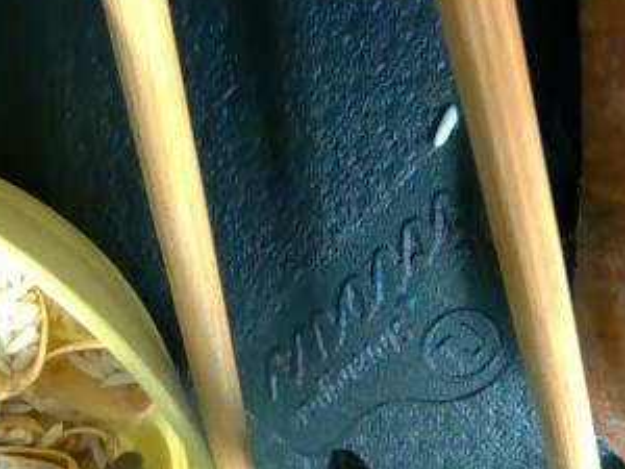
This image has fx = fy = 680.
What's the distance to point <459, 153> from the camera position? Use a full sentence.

From where the picture was taken, point <459, 153> is about 11.1 centimetres away.

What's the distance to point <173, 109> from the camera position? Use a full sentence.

From where the picture was taken, point <173, 109> is about 7.5 centimetres away.

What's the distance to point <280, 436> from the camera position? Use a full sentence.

From where the picture was taken, point <280, 436> is about 12.4 centimetres away.

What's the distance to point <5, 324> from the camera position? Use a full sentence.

From where the picture was taken, point <5, 324> is about 9.8 centimetres away.

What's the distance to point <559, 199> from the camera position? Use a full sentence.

From where the picture was taken, point <559, 199> is about 11.3 centimetres away.

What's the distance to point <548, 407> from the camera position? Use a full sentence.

From where the picture was taken, point <548, 407> is about 8.7 centimetres away.

